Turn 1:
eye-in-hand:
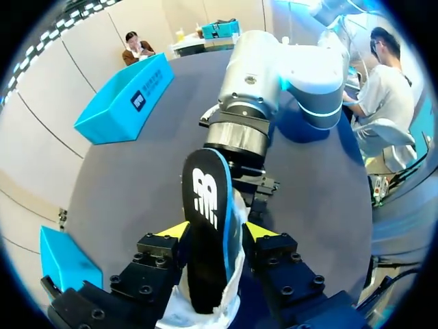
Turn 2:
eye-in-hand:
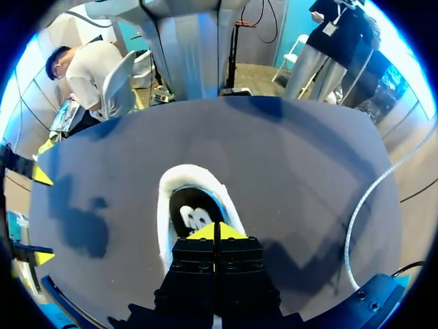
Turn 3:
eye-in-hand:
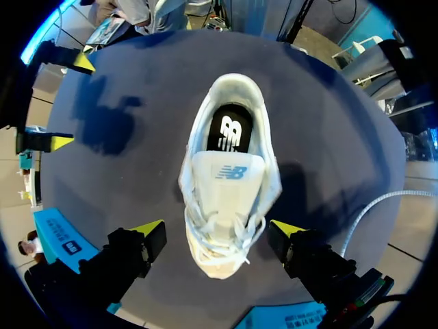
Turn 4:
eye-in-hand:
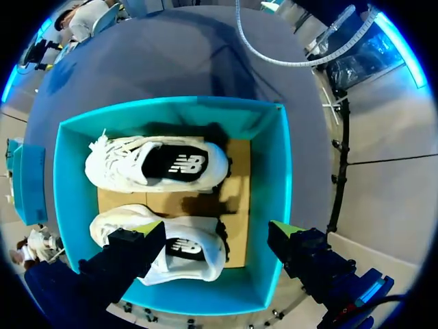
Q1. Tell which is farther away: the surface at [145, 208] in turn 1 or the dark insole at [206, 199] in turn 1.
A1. surface at [145, 208] in turn 1

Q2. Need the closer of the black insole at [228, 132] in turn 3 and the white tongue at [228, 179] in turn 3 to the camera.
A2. white tongue

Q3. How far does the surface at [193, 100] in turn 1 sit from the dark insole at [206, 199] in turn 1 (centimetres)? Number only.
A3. 38

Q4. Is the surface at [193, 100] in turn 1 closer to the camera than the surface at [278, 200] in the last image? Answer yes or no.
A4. no

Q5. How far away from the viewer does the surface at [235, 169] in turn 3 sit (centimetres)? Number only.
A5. 13

